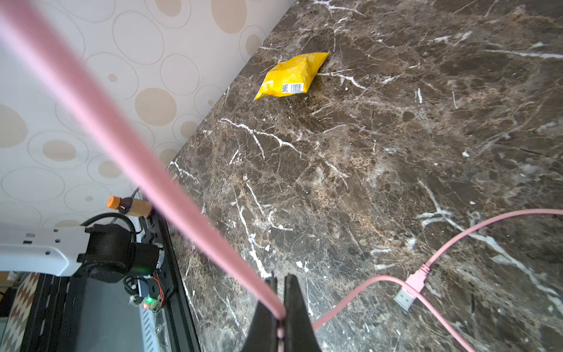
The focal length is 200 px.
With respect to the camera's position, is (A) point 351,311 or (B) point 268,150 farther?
(B) point 268,150

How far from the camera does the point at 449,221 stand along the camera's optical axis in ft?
0.74

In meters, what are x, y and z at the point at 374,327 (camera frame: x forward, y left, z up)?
(0.224, -0.105, -0.164)

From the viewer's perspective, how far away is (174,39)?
52.4cm

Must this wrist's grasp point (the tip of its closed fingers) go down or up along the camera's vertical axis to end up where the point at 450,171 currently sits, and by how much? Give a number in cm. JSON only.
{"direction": "up", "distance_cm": 5.3}

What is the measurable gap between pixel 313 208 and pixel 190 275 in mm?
286

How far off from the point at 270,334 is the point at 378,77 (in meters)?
0.39

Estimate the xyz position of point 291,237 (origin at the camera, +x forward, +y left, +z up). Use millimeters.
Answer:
(316, -16, -95)

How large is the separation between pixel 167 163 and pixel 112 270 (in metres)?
0.39

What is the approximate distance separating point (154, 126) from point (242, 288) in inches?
20.73

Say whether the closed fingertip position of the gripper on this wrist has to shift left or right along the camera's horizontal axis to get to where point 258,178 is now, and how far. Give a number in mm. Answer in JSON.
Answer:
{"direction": "left", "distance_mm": 46}

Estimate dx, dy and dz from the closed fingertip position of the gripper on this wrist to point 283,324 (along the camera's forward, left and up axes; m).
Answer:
(-0.027, -0.002, 0.002)

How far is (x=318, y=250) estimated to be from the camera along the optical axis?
0.941 ft

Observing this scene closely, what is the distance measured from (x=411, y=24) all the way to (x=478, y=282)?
0.38 meters

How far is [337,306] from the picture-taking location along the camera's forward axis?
24.2cm

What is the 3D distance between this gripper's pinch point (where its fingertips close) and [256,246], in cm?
26.1

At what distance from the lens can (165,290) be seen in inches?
15.95

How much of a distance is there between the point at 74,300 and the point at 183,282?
43.9 cm

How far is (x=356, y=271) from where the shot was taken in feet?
0.83

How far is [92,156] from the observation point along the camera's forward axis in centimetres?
55.1

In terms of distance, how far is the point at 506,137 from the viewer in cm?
22.6

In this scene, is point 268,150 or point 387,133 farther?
point 268,150

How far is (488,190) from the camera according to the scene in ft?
0.71

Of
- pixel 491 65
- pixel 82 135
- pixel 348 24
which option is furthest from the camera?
pixel 82 135

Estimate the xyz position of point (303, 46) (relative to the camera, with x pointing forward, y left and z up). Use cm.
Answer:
(48.4, -5.3, 29.3)

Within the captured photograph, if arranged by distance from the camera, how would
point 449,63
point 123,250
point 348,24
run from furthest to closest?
1. point 348,24
2. point 123,250
3. point 449,63
